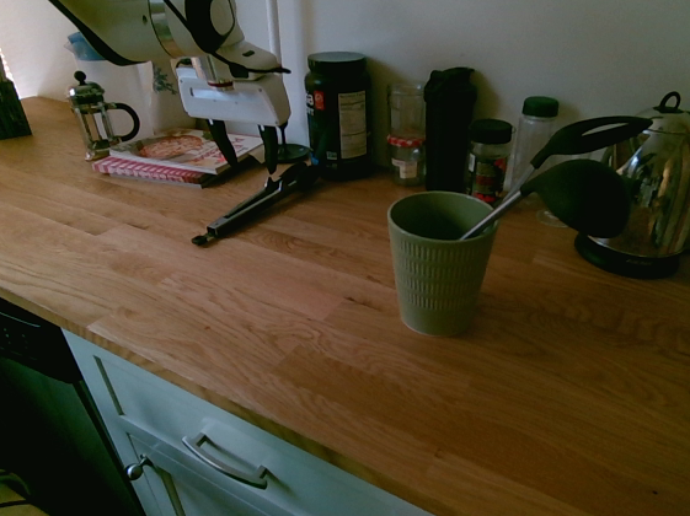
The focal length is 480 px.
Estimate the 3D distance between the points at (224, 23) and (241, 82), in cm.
10.0
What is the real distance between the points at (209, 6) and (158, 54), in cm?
9.4
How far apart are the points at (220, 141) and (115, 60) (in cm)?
22.9
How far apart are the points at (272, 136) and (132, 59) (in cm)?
23.4
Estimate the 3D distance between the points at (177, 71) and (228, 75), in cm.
13.9
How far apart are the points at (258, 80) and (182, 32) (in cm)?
14.0
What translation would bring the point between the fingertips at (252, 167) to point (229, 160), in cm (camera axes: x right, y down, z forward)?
-4.2, -1.3, -0.2
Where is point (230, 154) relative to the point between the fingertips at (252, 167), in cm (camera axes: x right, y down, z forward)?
-3.9, -2.4, -0.2
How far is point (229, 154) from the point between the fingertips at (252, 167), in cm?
4.7
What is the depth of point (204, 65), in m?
0.714
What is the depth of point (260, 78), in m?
0.717
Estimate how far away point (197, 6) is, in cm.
59.0
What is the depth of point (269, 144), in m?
0.812
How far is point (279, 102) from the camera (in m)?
0.747
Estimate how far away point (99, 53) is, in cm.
62.1
